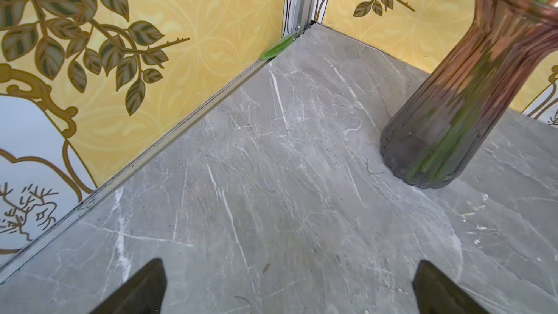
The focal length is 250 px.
Q: in the gripper's own frame, how should the end effector translate to align with the green leaf located at 20,39 (mm)?
left: 206, up: 58
how far ahead along the gripper direction is the green leaf located at 20,39
(Unit: mm) Digits only.
143
How far should I advance the hand so its fingertips are level with the purple-brown vase located at 433,134 (mm)? Digits only.
178
how much do we shift the wrist sideways to center the fingers on the purple-brown vase located at 433,134
(Unit: mm)
right: 159
